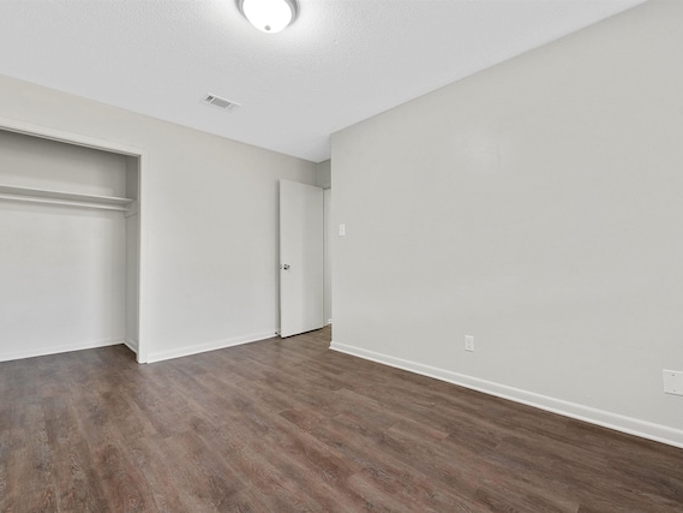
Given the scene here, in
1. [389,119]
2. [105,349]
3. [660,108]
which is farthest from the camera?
[105,349]

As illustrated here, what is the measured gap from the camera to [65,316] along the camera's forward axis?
12.1ft

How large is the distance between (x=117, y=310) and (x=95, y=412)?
6.90ft

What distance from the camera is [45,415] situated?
2252mm

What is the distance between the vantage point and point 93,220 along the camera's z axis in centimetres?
389

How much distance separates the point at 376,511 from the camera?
4.35 feet

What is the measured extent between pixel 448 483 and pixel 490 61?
2.84 metres

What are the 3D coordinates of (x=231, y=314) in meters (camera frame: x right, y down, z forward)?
(-1.38, 0.73, 4.06)

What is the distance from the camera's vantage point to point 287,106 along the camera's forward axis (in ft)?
10.5

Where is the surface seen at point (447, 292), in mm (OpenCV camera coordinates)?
(933, 316, 2770)

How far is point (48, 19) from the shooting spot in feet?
6.83

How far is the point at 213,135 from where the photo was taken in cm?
392

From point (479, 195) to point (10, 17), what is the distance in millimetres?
3404

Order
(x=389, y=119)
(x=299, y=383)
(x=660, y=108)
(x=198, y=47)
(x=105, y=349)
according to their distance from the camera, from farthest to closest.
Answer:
(x=105, y=349), (x=389, y=119), (x=299, y=383), (x=198, y=47), (x=660, y=108)

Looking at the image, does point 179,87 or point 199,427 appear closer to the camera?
point 199,427

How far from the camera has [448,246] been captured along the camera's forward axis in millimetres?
2766

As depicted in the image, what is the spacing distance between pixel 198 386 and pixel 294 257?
7.03ft

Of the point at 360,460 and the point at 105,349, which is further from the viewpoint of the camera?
the point at 105,349

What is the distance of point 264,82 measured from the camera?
9.13 feet

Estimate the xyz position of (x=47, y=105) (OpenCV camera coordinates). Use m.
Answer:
(-2.60, -1.34, 2.90)

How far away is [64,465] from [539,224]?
319cm

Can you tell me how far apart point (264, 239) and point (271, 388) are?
2.23 meters

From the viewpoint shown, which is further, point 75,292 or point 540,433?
point 75,292
